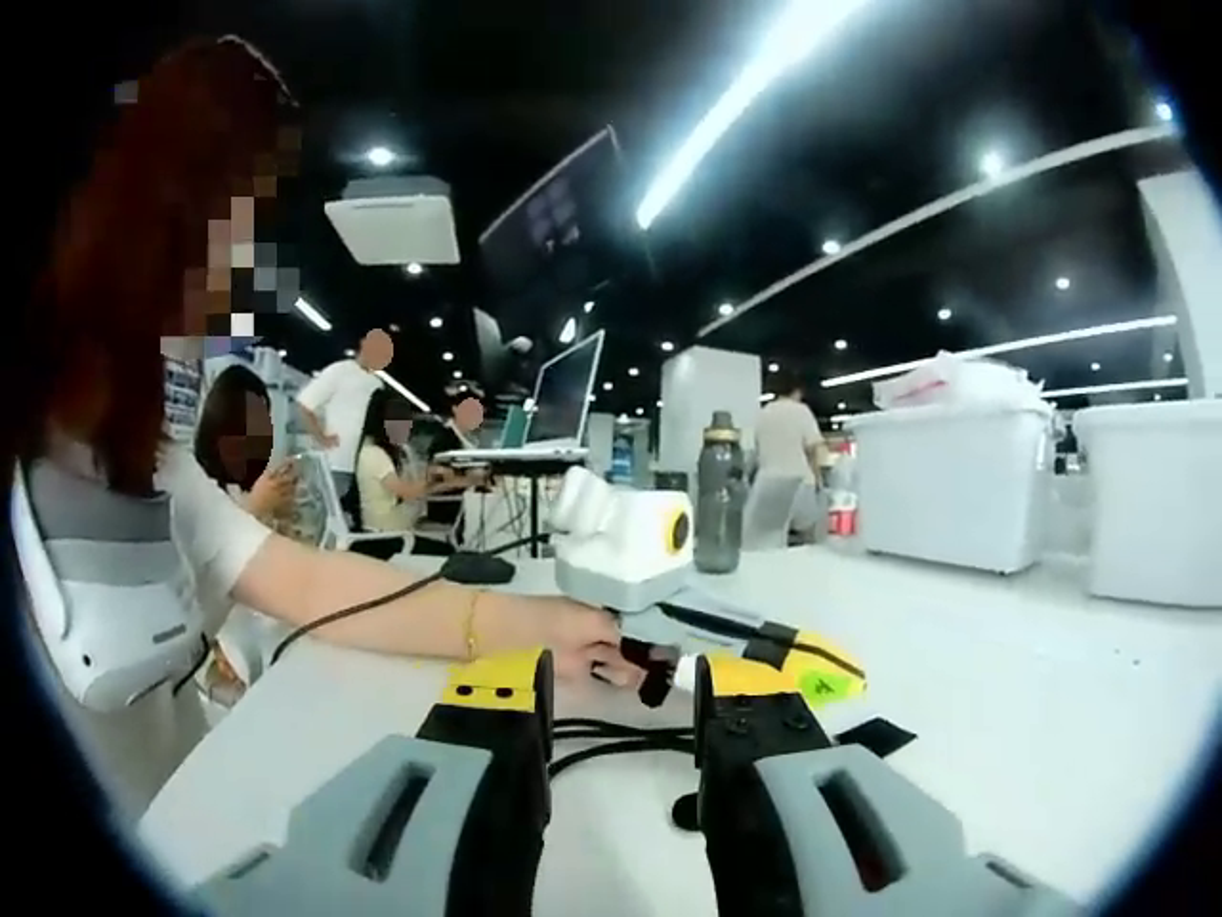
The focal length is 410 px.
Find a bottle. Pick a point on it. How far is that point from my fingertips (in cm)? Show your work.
Where the fingertips would meet: at (668, 623), depth ≈ 12.8 cm
Bottle: at (718, 469), depth ≈ 59.7 cm
Forward = object depth - fingertip depth = 59.7 - 12.8 = 46.9 cm
Right of the fingertips ≈ 11.5 cm
Down from the fingertips ≈ -4.0 cm
Distance = √(forward² + right² + down²) = √(46.9² + 11.5² + (-4.0)²) = 48.5 cm
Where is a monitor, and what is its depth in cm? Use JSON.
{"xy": [566, 377], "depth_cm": 89.8}
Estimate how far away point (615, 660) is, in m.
0.232
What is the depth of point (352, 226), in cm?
207.0
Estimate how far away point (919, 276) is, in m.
2.825
